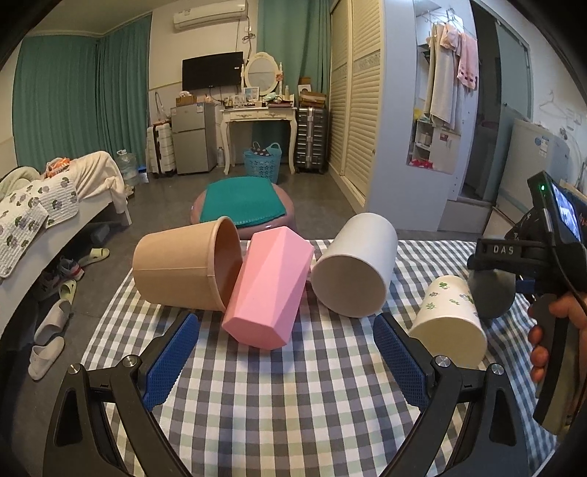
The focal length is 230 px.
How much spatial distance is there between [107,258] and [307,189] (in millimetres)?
1609

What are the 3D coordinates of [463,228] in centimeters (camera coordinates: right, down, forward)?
(140.0, -18.4, 136.5)

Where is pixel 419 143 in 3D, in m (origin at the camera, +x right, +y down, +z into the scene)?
(0.781, -0.627, 1.034)

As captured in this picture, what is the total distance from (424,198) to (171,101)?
9.405ft

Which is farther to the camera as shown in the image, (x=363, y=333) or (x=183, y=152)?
(x=183, y=152)

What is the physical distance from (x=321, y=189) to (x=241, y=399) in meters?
1.903

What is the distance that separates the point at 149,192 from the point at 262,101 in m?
1.469

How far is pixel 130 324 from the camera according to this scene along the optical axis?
0.184m

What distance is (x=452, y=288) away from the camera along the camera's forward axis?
0.154 metres

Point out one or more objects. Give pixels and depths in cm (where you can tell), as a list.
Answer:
- checked tablecloth [279, 396]: 14.2 cm
- tan cup [180, 268]: 16.1 cm
- pink faceted cup [268, 290]: 16.4 cm
- bed [48, 205]
- teal cushion [242, 205]: 50.3 cm
- white cup [352, 268]: 17.4 cm

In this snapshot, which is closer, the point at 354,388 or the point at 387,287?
the point at 354,388

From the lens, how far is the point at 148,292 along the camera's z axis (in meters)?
0.175

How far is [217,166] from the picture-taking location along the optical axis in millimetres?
2512

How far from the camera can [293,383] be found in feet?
0.496

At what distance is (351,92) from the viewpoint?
1434 mm

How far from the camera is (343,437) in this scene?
112 millimetres

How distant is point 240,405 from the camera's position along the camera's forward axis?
5.29 inches

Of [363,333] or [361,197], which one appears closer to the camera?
[363,333]
